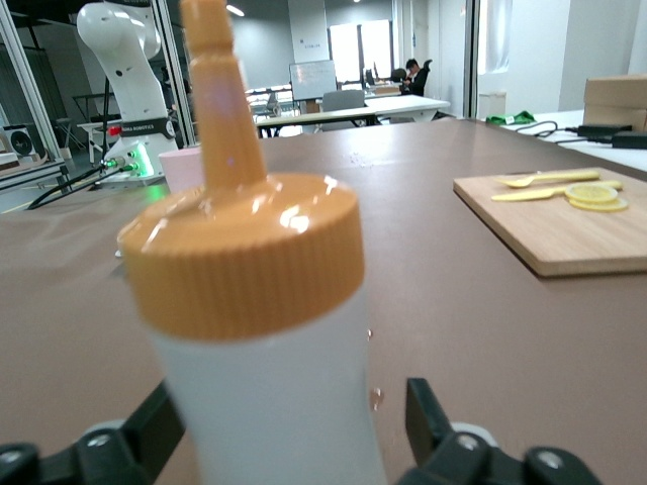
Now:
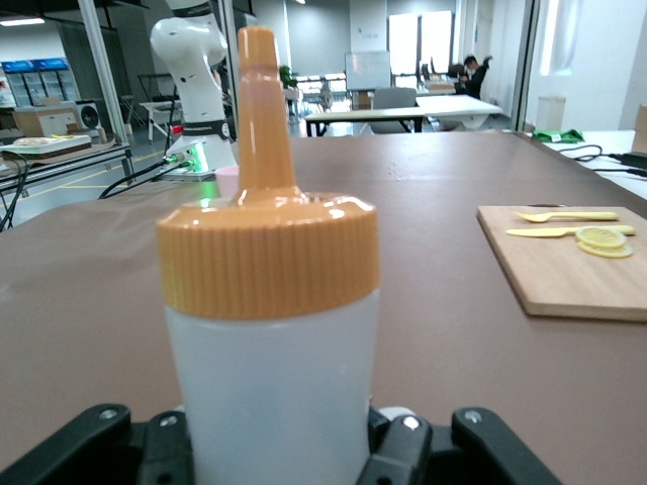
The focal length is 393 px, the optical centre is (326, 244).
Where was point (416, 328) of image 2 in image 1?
[418, 305]
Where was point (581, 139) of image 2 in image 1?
[533, 120]
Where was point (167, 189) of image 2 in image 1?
[107, 196]
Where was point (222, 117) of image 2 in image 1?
[166, 115]
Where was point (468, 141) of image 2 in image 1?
[424, 129]
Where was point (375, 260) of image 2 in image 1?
moved
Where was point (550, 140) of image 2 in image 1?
[504, 123]
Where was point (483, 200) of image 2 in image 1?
[455, 175]
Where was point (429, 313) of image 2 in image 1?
[429, 287]
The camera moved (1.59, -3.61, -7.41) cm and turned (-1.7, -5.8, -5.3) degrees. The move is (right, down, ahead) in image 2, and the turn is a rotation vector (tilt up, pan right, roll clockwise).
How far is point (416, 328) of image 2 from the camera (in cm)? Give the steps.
Match in image 1: (418, 305)
Lens distortion: small
Without the rotation = (418, 305) rotated by (1.7, 5.8, 5.3) degrees = (455, 305)
Parallax in x = 455 - 416 = 39 px
Pixels from centre = 455 - 326 = 129 px
Depth = (focal length × move right - pixels from centre × move ahead) / parallax = (393 × 1.59 - 129 × (-7.41)) / 39 = (624.87 - (-955.89)) / 39 = 1580.76 / 39 = 40.5 cm
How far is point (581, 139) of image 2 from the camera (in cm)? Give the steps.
Match in image 1: (533, 120)
Lens distortion: small
Without the rotation = (533, 120) rotated by (1.7, 5.8, 5.3) degrees = (601, 122)
Parallax in x = 601 - 581 = 20 px
Pixels from centre = 601 - 326 = 275 px
Depth = (focal length × move right - pixels from centre × move ahead) / parallax = (393 × 1.59 - 275 × (-7.41)) / 20 = (624.87 - (-2037.75)) / 20 = 2662.62 / 20 = 133.1 cm
